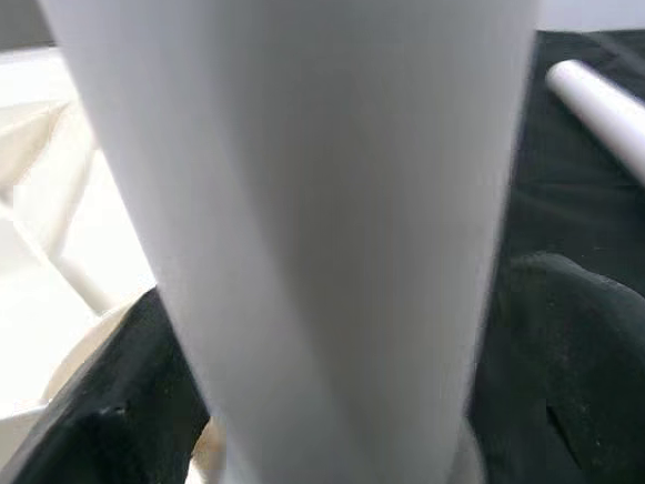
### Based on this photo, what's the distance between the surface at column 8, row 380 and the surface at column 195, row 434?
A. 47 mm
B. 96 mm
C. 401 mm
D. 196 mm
D. 196 mm

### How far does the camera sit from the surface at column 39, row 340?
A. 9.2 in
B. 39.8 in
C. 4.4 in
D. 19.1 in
A. 9.2 in

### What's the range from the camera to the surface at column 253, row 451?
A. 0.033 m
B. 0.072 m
B. 0.072 m

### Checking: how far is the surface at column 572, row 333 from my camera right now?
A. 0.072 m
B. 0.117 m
A. 0.072 m

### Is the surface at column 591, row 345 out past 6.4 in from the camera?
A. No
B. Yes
A. No

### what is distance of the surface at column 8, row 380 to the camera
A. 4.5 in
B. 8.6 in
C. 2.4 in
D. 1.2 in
B. 8.6 in

